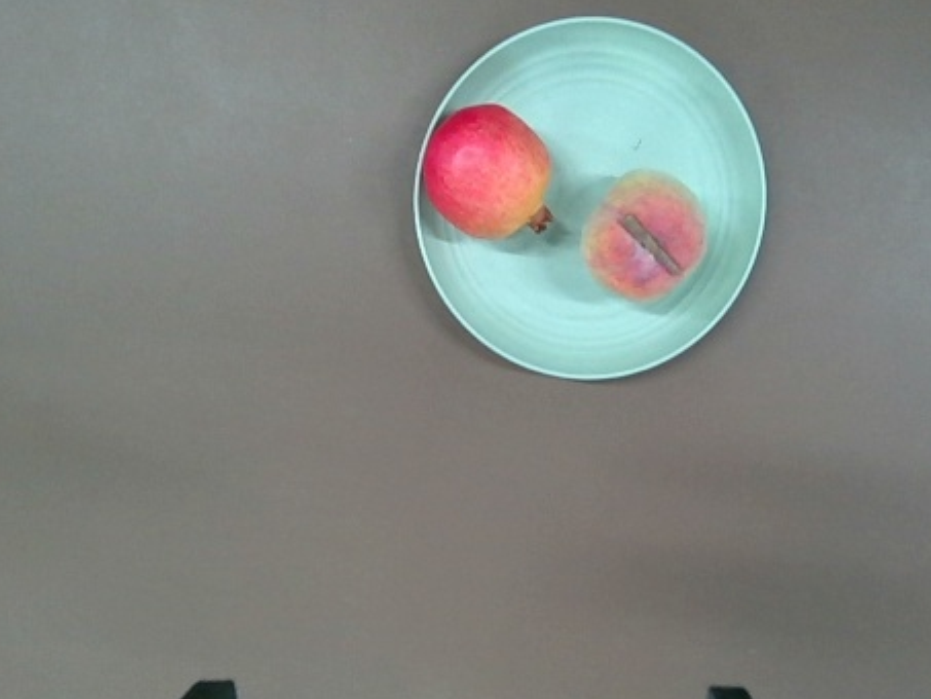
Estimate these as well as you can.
- After a pan to centre the mint green plate at (619, 101) that goes twice as far as needed, on which side of centre does the mint green plate at (619, 101) end up, left or right?
- Left.
- In a vertically flipped version of this photo, is the mint green plate at (619, 101) on the left or right?
- Right.
